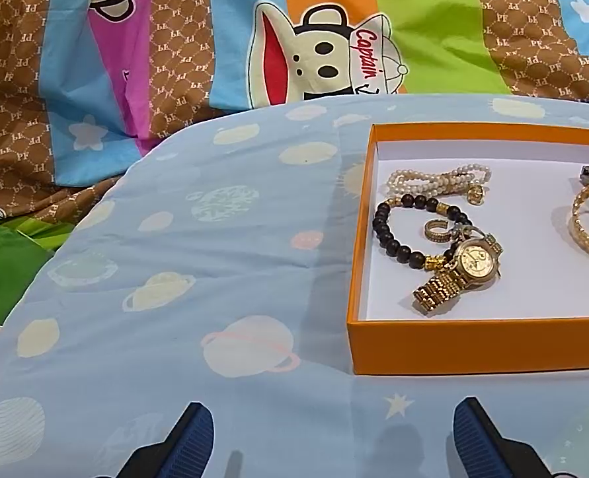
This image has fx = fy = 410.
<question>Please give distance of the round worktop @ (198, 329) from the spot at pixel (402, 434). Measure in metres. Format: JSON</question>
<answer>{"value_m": 0.114}</answer>
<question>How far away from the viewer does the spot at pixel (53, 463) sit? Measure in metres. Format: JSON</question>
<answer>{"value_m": 0.143}</answer>
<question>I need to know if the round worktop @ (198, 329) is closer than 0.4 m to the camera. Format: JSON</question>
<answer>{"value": true}</answer>
